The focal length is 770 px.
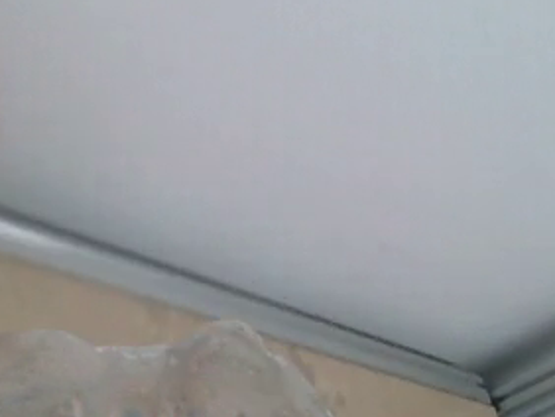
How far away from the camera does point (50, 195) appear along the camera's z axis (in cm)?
70.5

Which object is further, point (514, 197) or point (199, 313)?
point (514, 197)

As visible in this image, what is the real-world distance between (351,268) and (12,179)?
38.8 cm

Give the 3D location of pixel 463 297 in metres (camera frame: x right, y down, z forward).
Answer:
(0.219, 0.109, 0.965)

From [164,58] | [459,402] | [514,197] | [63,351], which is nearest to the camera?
[63,351]

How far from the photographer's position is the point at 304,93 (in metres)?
0.67

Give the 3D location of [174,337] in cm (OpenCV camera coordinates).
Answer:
(-9.4, 11.7, 68.5)

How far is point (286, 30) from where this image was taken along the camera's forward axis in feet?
2.02

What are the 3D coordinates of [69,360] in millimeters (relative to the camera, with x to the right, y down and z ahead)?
(-25, 18, 88)

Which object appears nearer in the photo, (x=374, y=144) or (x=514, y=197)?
(x=374, y=144)

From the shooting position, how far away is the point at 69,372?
0.284 ft

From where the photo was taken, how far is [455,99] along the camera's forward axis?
70.9 cm

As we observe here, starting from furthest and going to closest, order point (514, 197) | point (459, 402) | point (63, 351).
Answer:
point (459, 402) → point (514, 197) → point (63, 351)

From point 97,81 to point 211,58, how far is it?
0.311 ft

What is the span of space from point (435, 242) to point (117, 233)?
34.7 centimetres

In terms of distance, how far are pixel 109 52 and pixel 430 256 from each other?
45.1cm

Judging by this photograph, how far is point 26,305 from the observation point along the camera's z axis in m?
0.59

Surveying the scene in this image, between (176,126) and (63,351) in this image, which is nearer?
(63,351)

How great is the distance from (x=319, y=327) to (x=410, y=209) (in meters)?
0.16

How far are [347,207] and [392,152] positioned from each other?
0.262 ft

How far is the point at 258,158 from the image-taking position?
0.72 m

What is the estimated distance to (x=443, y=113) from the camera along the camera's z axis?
720 millimetres

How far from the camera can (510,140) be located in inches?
30.08
